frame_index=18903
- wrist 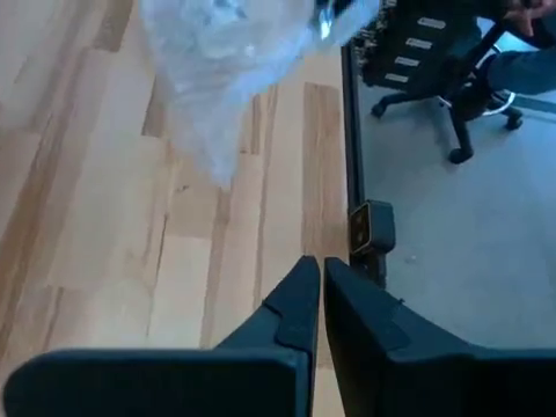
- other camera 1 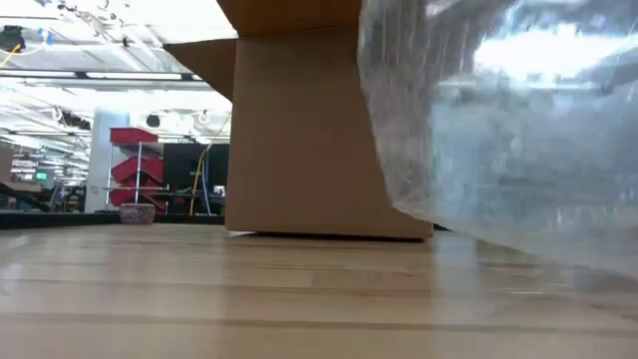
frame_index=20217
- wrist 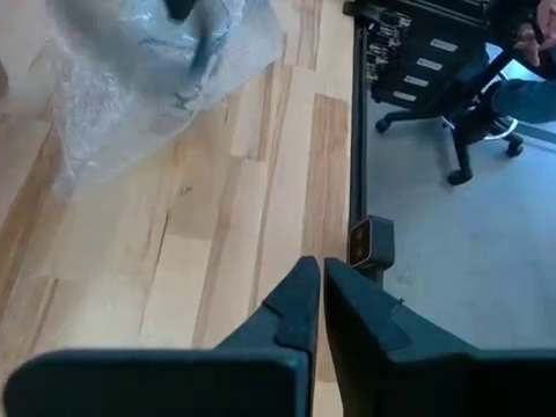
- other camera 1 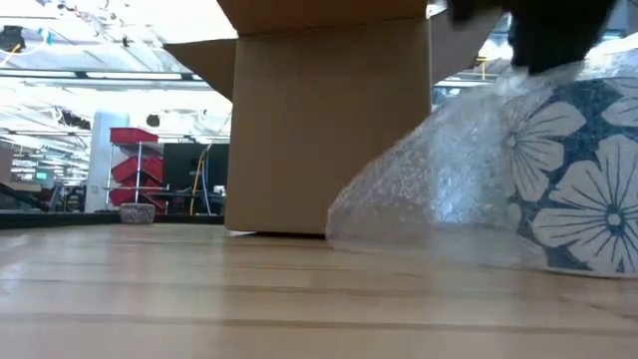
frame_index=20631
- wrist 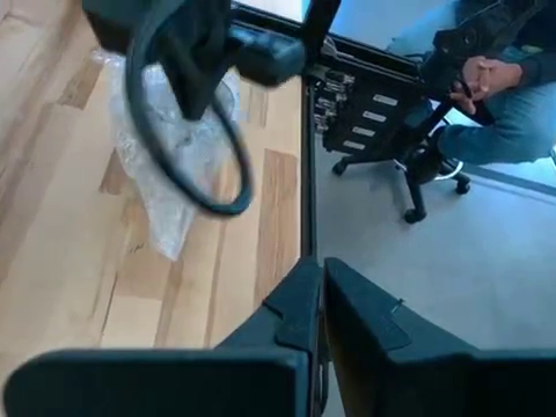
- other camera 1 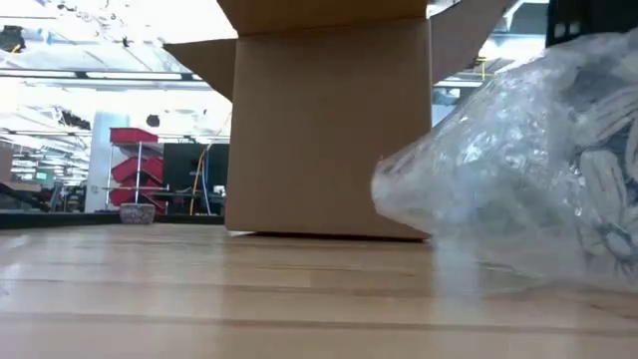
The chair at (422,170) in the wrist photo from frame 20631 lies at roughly 148.8 cm from the camera.
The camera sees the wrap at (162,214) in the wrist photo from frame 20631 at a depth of 39.2 cm.
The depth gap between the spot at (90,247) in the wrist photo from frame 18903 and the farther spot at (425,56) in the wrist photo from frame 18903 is 32.9 cm.
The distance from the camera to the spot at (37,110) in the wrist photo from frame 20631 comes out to 42.9 cm.
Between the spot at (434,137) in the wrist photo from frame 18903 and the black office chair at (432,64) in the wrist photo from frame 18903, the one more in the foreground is the black office chair at (432,64) in the wrist photo from frame 18903.
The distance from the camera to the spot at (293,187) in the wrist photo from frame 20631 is 48.4 cm.
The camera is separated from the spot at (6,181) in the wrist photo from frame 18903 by 35.1 cm.
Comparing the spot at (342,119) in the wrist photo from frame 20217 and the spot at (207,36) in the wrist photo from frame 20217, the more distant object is the spot at (342,119) in the wrist photo from frame 20217.
